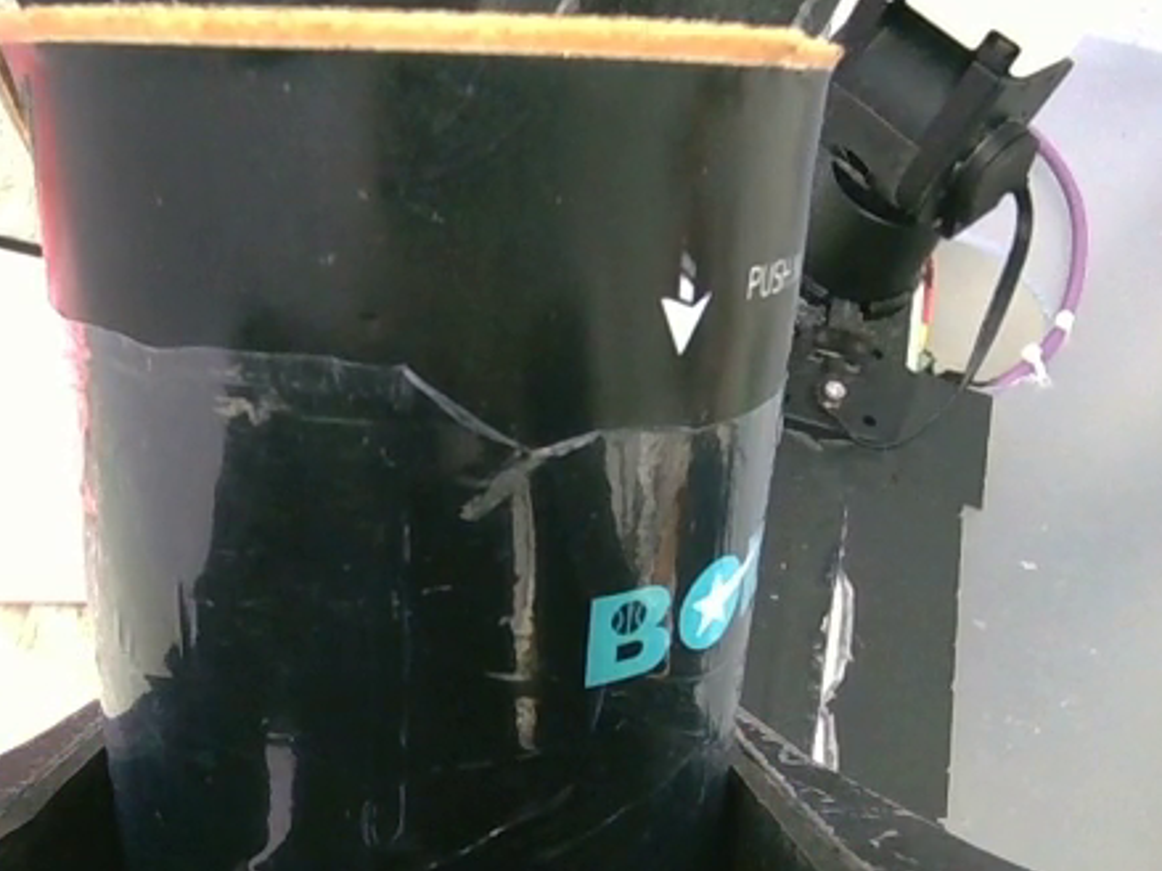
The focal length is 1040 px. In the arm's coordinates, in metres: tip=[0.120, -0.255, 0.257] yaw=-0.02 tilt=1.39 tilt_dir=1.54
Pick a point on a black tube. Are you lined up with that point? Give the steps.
Black tube: pixel (430, 319)
Spot straight below the gripper: (434, 693)
Offset right in the picture ≈ -0.004 m
Offset up in the picture ≈ -0.011 m, ignoring height (the point only appears above the landing spot because of the viewpoint)
Picture right, in the arm's axes = (cos(yaw), sin(yaw)) = (cos(-0.02), sin(-0.02)) = (1.000, -0.020)
Picture up, in the arm's axes = (-sin(yaw), cos(yaw)) = (0.020, 1.000)
Move = offset right · picture right + offset up · picture up = -0.004 · (1.000, -0.020) + (-0.011) · (0.020, 1.000) = (-0.004, -0.011) m
Target = tip + move = (0.120, -0.255) + (-0.004, -0.011) = (0.116, -0.266) m
Length of the move = √((-0.004)² + (-0.011)²) = 0.012 m
Lined up (within 0.02 m)? 0.012 < 0.02, so yes
